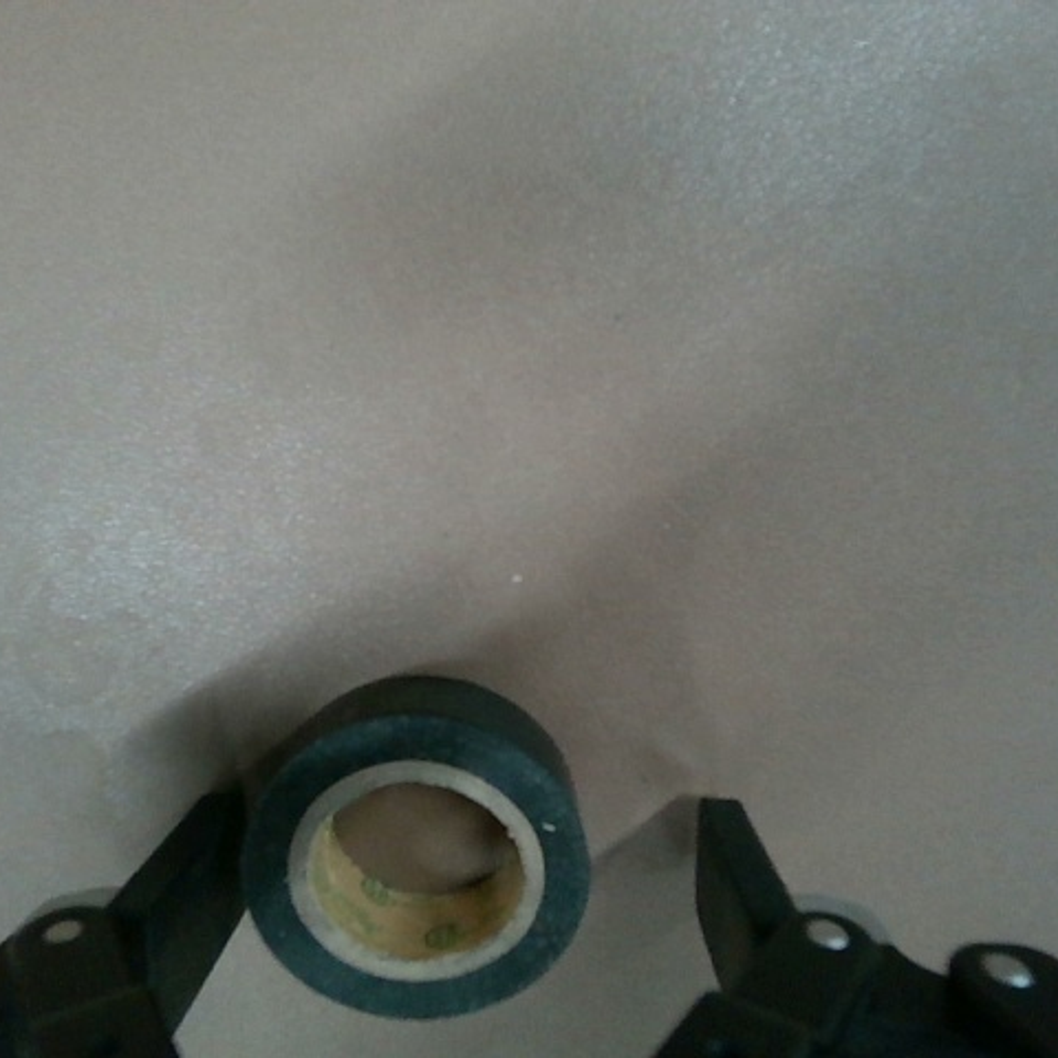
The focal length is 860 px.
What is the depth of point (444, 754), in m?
0.125
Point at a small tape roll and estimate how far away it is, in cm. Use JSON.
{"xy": [393, 948], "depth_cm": 13.4}
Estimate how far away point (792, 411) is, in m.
0.137
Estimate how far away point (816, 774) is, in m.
0.149
